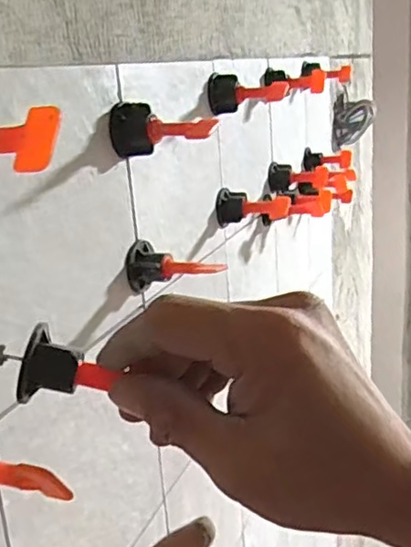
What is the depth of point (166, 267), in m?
0.37
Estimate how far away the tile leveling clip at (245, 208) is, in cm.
51.9
